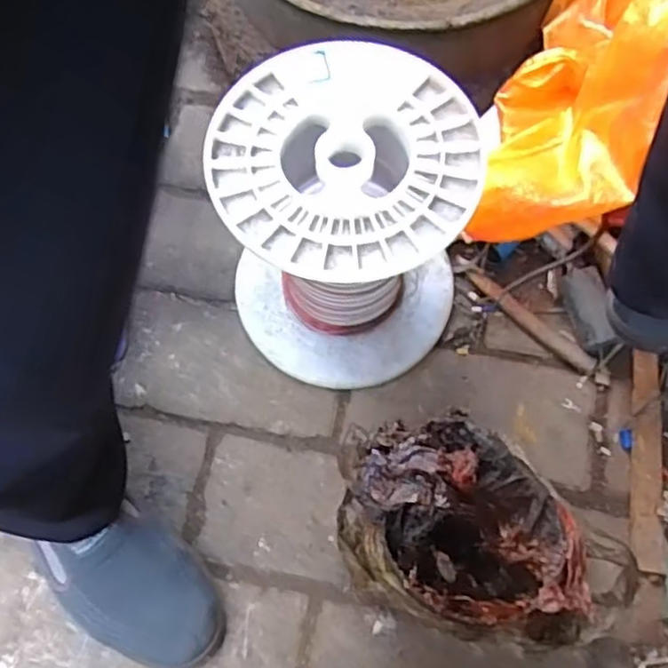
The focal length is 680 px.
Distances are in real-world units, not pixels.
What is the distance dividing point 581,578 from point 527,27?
0.515 metres

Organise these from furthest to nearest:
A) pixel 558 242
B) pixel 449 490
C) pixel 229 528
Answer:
pixel 558 242 → pixel 229 528 → pixel 449 490

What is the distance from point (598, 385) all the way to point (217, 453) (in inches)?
14.86

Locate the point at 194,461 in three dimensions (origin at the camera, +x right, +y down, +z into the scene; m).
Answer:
(-0.132, 0.121, 0.647)

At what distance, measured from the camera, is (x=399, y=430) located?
0.474 meters

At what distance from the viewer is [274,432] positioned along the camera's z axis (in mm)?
654

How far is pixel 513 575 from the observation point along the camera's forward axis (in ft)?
1.685

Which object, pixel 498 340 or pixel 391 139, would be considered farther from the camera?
pixel 498 340

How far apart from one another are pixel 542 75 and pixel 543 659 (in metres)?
0.528

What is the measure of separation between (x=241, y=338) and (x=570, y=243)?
348 millimetres

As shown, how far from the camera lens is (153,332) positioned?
27.35 inches

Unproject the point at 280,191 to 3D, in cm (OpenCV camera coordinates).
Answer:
(-3.9, -10.2, 48.8)

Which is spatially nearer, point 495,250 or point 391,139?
point 391,139

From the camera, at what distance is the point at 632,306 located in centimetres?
52.5

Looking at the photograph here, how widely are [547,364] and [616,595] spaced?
0.766 feet

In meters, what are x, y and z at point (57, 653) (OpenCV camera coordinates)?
(-0.239, 0.276, 0.589)

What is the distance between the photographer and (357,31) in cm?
64.5

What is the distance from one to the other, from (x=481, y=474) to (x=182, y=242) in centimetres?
42.2

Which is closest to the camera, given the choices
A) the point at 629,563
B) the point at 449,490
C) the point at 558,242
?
the point at 449,490

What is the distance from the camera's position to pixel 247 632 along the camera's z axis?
23.21 inches

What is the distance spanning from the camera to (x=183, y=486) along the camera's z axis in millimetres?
638

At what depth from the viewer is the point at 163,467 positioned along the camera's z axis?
0.645 meters

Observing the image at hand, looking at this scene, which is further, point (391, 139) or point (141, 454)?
point (141, 454)
